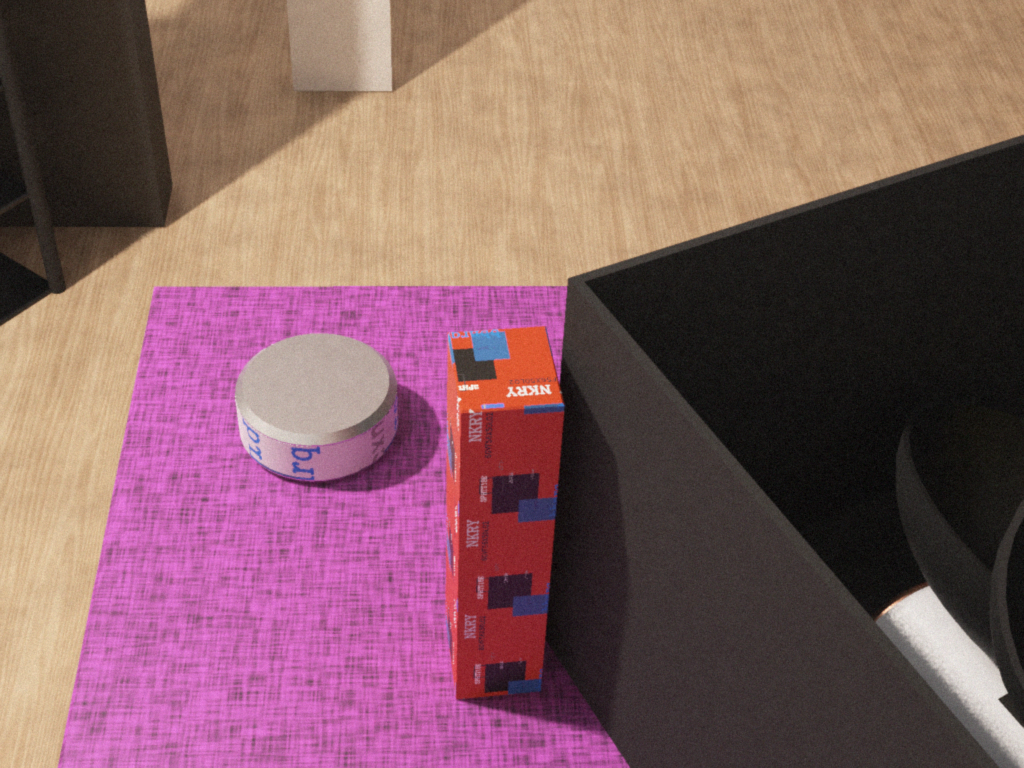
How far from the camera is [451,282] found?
80.16 inches

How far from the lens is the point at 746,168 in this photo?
2.253m

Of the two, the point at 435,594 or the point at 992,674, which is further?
the point at 435,594

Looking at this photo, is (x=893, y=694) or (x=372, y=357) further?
(x=372, y=357)

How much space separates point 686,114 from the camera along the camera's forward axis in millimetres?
2353

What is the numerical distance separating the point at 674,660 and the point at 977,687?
137mm

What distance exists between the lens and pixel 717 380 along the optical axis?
649 mm

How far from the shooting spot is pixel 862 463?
756 millimetres

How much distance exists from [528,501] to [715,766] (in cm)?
12.6

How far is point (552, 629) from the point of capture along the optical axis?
2.307ft

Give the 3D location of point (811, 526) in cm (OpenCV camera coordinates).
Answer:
(15.4, 7.3, 77.0)

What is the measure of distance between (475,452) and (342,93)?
6.125ft

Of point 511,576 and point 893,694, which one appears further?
point 511,576

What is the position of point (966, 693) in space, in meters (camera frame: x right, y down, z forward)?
(0.190, 0.129, 0.624)

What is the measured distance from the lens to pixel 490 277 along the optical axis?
6.715 feet

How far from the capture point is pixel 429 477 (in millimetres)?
789

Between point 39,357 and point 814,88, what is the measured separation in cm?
128.6
